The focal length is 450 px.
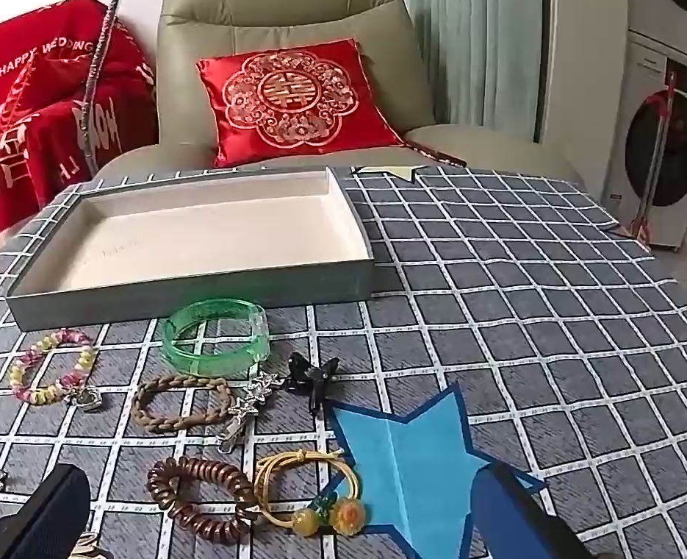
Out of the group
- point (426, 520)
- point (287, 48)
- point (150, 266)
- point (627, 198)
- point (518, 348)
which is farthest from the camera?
point (627, 198)

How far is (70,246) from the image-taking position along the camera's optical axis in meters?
0.41

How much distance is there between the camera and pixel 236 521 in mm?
181

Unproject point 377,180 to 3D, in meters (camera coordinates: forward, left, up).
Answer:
(0.565, -0.044, 0.125)

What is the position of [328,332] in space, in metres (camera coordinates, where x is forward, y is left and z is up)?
(0.314, 0.011, -0.036)

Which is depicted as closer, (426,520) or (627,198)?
(426,520)

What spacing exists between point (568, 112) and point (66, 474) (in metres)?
1.30

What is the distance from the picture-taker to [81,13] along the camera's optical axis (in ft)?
4.03

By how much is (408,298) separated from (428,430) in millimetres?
128

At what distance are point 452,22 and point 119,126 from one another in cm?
107.6

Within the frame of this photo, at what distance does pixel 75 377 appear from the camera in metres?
0.26

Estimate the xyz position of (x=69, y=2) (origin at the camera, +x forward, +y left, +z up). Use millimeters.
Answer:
(1216, 940, 1078)

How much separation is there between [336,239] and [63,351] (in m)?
0.26

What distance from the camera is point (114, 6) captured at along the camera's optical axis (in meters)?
0.70

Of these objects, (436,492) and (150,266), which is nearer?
(436,492)

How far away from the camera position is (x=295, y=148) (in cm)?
94.9

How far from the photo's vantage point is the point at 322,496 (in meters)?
0.20

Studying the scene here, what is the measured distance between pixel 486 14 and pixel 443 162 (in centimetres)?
53.7

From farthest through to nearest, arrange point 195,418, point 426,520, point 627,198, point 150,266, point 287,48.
point 627,198, point 287,48, point 150,266, point 195,418, point 426,520

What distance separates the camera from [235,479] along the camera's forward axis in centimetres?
19.1

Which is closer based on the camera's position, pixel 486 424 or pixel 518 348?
pixel 486 424

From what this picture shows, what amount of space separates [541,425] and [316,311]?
0.18 metres

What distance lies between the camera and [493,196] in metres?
0.54
